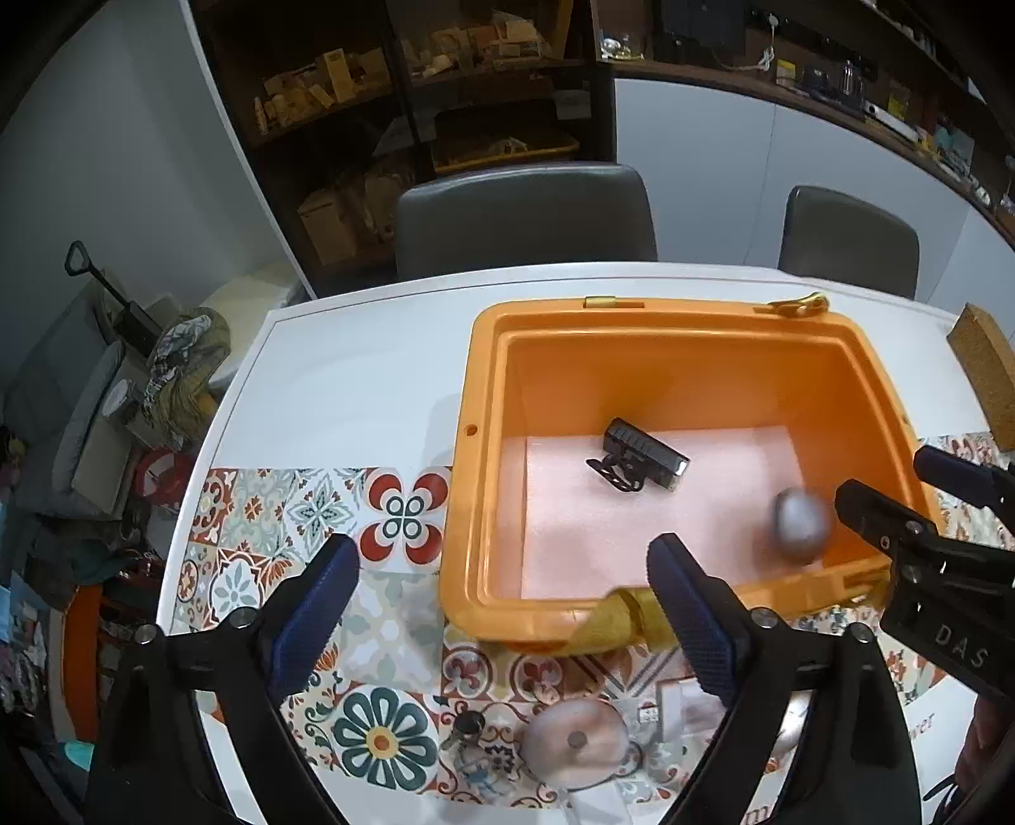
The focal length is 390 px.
how far away is the orange bin at (467, 445) from the camera in this shot
No need to be exact.
=> Roughly 19 cm.
hey which is further back, the key at (470, 724) or the silver disc at (575, 740)
=> The key.
gripper aperture needed for the black bike light at (641, 461)? No need to be exact.
=> Roughly 5 cm.
